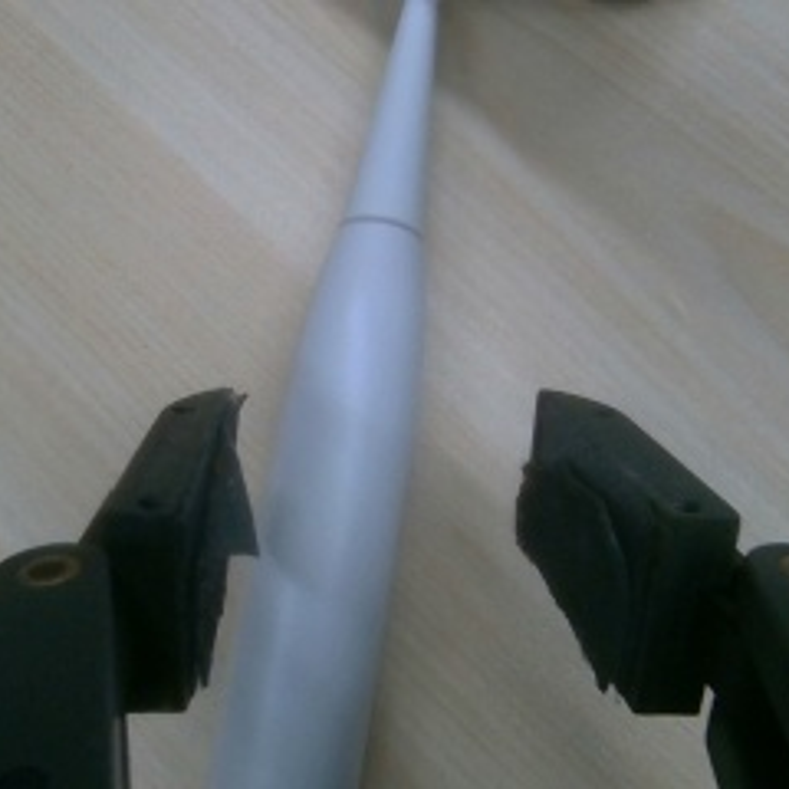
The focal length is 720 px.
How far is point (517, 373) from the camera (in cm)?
14.0
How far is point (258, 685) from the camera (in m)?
0.118
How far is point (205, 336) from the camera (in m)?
0.145
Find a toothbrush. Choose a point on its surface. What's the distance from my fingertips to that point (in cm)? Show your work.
Where the fingertips would meet: pixel (374, 436), depth ≈ 11.2 cm
Toothbrush: pixel (290, 744), depth ≈ 11.5 cm
Forward = object depth - fingertip depth = 11.5 - 11.2 = 0.3 cm
Right of the fingertips ≈ -1.3 cm
Down from the fingertips ≈ 5.0 cm
Distance = √(forward² + right² + down²) = √(0.3² + (-1.3)² + 5.0²) = 5.2 cm
